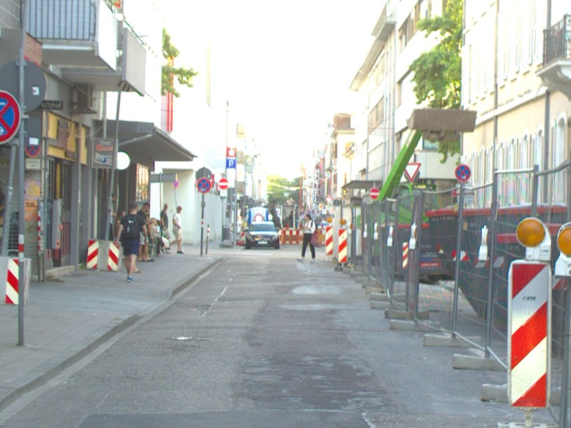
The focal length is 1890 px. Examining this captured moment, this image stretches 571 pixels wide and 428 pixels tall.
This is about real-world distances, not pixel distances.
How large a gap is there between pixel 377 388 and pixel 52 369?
3400 millimetres

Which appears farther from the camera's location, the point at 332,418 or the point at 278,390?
the point at 278,390

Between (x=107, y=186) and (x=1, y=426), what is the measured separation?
34194 mm

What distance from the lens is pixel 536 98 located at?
5466cm

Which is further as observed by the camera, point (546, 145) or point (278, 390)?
point (546, 145)

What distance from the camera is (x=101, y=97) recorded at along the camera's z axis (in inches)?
1723

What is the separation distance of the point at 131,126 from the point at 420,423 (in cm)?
3514

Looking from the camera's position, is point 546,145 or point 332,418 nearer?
point 332,418

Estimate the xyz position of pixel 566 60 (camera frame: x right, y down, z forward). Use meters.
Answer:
(6.32, -3.44, 42.47)

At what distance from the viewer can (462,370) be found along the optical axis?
20.0 m

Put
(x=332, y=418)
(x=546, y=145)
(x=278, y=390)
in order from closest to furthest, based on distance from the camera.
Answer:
(x=332, y=418) → (x=278, y=390) → (x=546, y=145)

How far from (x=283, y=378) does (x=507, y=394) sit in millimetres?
3300

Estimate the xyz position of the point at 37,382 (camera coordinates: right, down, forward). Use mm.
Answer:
(-2302, 1553, 17537)

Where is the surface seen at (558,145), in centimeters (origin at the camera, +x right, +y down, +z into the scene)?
(723, -180, 4993)

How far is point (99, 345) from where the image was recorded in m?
22.6

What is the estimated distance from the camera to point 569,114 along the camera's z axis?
47337mm

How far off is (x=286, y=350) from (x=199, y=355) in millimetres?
1234

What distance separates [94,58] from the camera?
3677 centimetres

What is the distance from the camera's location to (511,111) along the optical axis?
196 feet

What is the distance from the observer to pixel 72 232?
39.2 metres

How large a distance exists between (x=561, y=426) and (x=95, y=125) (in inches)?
1251

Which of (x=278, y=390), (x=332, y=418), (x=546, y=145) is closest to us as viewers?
(x=332, y=418)

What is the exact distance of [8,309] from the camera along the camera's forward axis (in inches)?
1105
